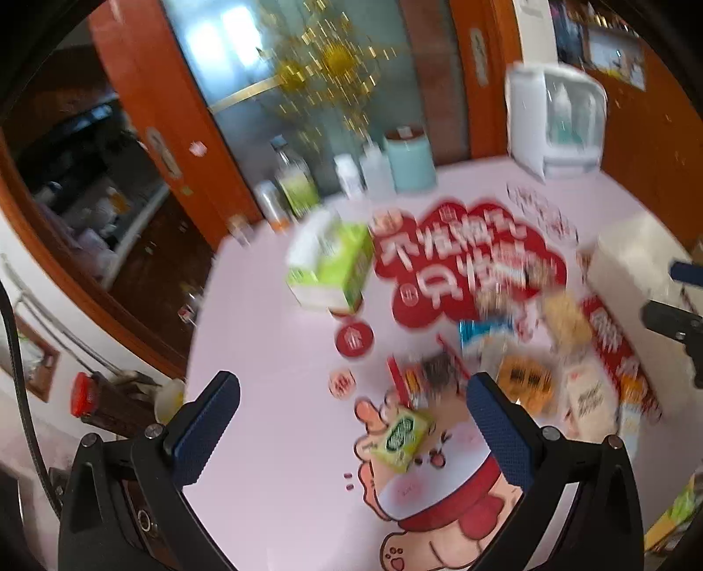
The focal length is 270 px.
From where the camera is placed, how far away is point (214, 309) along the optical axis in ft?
1.643

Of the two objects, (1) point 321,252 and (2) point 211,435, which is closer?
(2) point 211,435

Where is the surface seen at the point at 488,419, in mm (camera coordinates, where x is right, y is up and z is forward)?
(53, -46, 86)

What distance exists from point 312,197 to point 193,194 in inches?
12.72

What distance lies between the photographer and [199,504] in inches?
10.38

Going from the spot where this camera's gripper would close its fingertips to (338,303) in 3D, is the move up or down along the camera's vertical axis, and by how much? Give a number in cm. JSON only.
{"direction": "up", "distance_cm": 2.7}

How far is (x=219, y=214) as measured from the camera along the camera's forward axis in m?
0.623

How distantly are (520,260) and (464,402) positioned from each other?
0.790 ft

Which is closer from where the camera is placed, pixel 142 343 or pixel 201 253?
pixel 142 343

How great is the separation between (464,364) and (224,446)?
353mm

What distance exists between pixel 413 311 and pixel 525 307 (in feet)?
0.561

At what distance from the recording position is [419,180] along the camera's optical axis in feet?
1.770

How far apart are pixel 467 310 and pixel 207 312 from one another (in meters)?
0.482

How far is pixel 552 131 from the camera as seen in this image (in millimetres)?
394

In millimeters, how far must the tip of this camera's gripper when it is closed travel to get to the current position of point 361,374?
226

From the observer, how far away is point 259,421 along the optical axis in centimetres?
33.5

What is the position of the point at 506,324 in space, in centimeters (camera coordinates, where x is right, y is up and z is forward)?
(20.7, -3.5, 31.3)

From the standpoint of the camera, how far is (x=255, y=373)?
0.386m

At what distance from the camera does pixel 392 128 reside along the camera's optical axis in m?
0.561

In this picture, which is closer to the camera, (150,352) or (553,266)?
(553,266)

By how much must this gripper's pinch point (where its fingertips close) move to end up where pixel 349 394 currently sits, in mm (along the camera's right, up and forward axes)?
(1, -89, 201)

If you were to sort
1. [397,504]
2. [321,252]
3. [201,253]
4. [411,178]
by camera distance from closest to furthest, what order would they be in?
[397,504] < [321,252] < [411,178] < [201,253]

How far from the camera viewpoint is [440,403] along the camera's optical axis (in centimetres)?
29.4

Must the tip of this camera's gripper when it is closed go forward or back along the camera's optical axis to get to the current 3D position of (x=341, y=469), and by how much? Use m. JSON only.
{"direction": "forward", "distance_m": 0.142}

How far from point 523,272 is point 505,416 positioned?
0.354 meters

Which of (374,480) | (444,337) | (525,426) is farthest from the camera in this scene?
(444,337)

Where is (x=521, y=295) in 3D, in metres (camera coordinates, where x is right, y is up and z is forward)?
(0.259, 0.004, 0.348)
